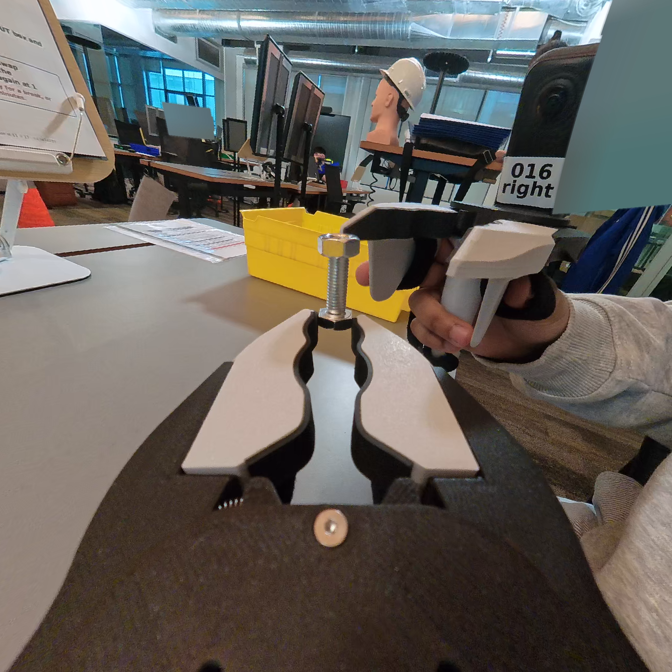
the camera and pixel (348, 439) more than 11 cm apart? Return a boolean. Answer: True
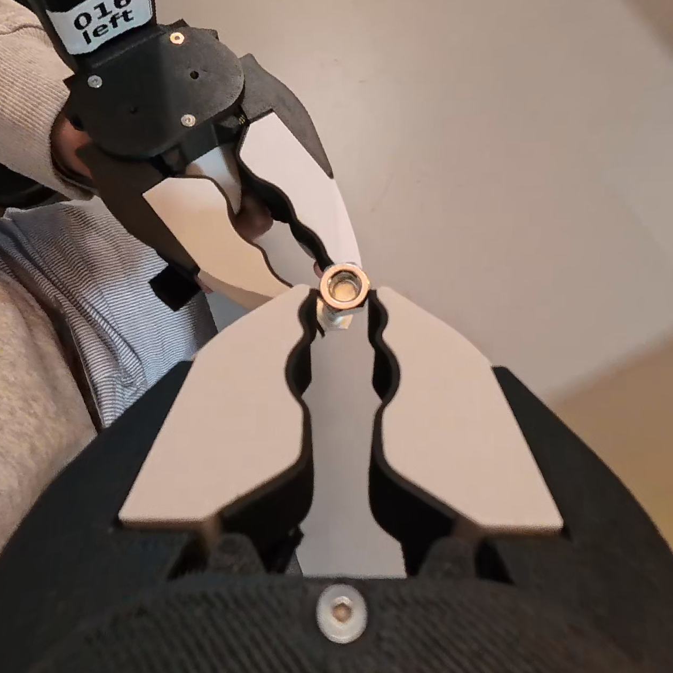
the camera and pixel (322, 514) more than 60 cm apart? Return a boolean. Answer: False
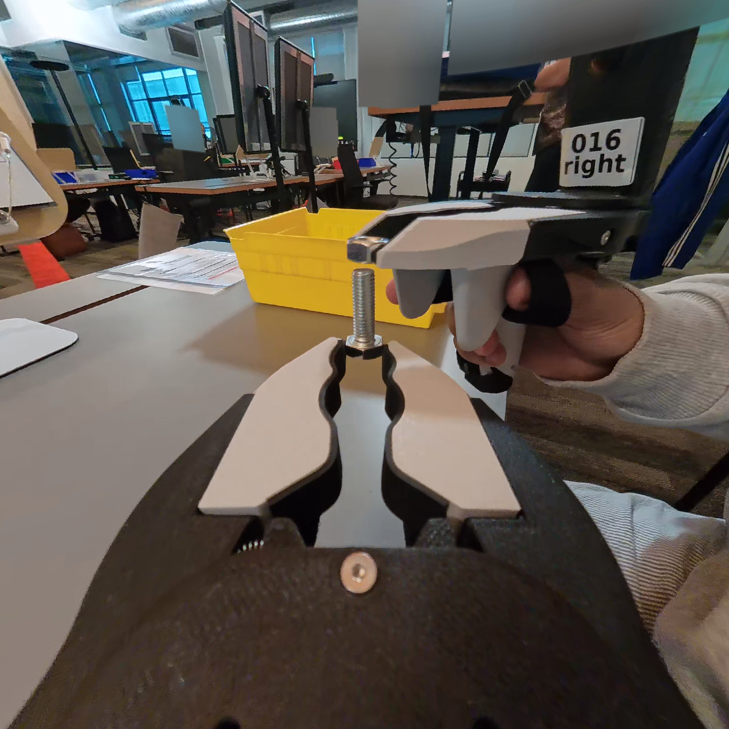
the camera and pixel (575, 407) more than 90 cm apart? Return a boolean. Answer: True
